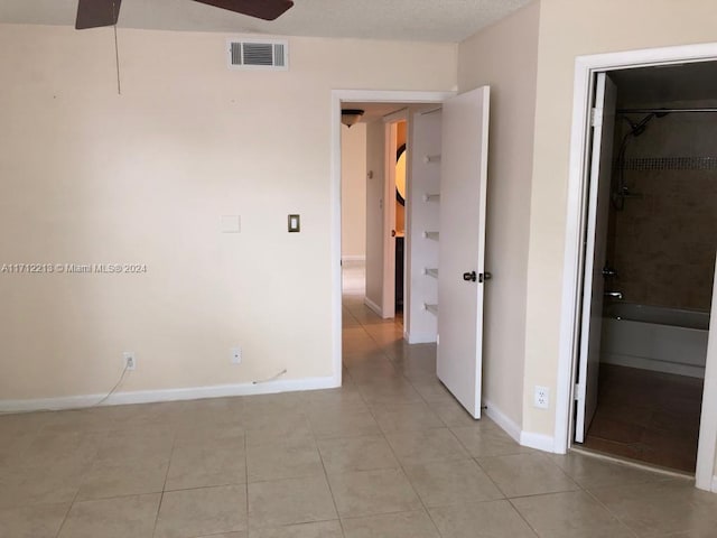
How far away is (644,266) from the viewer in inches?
198

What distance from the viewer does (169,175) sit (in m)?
3.56

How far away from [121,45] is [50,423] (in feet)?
7.70

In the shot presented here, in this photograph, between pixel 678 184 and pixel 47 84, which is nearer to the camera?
pixel 47 84

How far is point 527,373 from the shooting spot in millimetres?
3053

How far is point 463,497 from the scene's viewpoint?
8.54ft

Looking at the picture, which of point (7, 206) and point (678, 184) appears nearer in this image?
point (7, 206)

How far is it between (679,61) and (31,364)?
13.2ft

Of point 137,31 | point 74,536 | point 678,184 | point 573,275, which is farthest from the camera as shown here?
point 678,184

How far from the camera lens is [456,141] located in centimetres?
354

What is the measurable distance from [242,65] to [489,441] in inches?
108

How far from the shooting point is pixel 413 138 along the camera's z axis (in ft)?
16.0

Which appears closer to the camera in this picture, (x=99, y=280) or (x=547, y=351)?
(x=547, y=351)

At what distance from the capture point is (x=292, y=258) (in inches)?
150

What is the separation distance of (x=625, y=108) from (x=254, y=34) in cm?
326

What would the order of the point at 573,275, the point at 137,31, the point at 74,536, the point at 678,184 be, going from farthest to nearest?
1. the point at 678,184
2. the point at 137,31
3. the point at 573,275
4. the point at 74,536

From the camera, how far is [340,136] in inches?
149

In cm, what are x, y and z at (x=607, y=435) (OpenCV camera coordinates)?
(146, 97, 324)

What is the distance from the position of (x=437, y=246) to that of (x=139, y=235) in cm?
260

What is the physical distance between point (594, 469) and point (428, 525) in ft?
3.40

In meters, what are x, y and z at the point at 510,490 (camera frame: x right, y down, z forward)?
(0.73, 1.06, 2.66)

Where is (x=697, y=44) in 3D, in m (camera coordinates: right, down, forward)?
(1.51, -1.00, 2.47)

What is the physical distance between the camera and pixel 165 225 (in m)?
3.60
